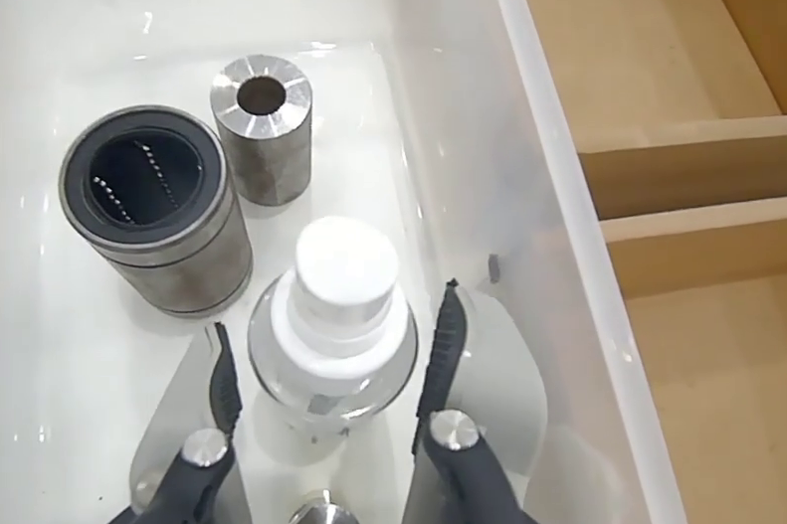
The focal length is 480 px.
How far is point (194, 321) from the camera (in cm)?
20.3
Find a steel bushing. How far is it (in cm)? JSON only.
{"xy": [264, 129], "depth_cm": 17.2}
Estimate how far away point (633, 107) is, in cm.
24.4
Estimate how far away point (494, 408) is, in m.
0.099
